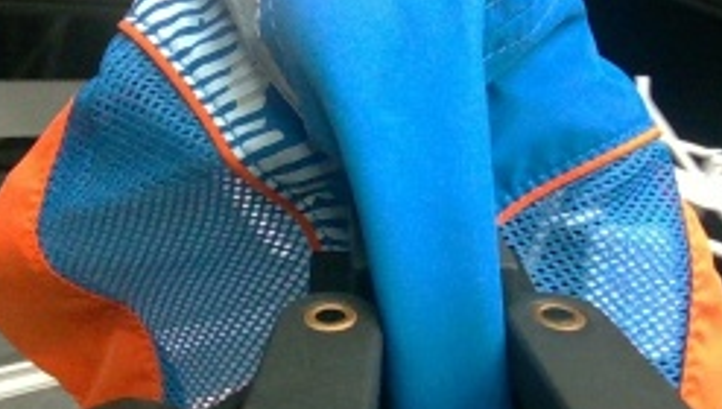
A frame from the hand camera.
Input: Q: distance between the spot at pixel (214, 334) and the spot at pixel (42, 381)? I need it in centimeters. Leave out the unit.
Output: 132.8
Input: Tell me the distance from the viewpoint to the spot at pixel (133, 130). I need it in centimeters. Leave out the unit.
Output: 10.8
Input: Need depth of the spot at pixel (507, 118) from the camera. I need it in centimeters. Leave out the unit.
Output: 11.3
